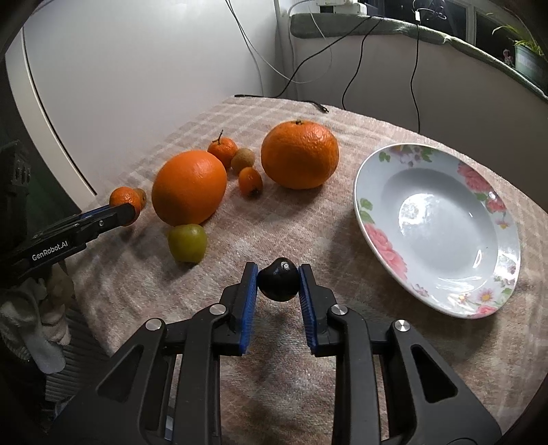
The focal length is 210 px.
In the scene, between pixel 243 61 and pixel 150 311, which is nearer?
pixel 150 311

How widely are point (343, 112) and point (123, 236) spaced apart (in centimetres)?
36.2

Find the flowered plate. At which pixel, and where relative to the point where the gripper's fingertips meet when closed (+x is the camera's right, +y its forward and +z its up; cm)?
(438, 228), offset (14.4, 1.7, 2.5)

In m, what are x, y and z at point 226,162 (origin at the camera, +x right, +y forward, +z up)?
(-0.056, 0.233, 0.062)

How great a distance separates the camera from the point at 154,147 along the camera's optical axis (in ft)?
1.045

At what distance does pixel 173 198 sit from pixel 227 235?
0.180ft

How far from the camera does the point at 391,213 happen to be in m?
0.159

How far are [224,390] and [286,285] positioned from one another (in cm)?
8.3

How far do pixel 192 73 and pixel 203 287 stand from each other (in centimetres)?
41.8

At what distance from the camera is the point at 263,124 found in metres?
0.302

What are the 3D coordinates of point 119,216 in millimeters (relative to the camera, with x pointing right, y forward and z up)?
(-140, 152, 0)

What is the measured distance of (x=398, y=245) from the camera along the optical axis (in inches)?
5.36

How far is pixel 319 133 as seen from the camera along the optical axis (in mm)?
170

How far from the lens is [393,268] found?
10.9cm

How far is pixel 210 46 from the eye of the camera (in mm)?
334

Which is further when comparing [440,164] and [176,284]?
[440,164]

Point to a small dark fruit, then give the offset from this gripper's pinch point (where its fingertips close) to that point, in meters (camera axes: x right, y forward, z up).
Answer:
[278,279], offset (0.001, -0.020, 0.003)

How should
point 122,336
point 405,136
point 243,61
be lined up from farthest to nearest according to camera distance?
1. point 243,61
2. point 405,136
3. point 122,336

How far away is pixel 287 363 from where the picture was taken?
107mm
